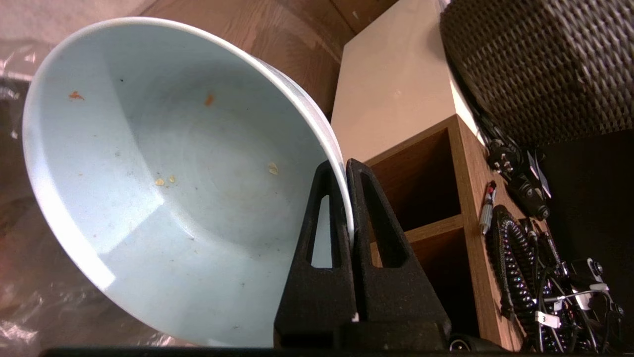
Of the dark woven basket at <535, 65> and point <395, 111>, the more remote from the camera is point <395, 111>.
Of point <70, 17> and point <540, 98>, the more remote from the camera is point <70, 17>.
Of point <251, 28> and point <408, 177>, the more remote from the camera is point <251, 28>.
Point <465, 58> lies at roughly 21.0 inches from the camera.
